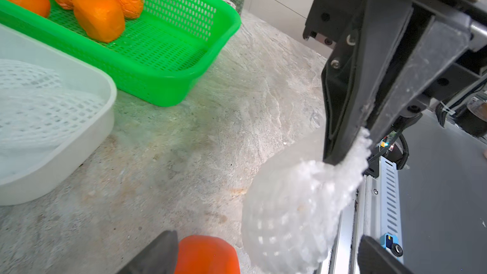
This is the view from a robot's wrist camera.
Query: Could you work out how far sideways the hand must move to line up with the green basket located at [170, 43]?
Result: left by 20.8 centimeters
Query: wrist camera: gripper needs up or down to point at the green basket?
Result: up
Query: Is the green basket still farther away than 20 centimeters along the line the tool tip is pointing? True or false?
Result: true
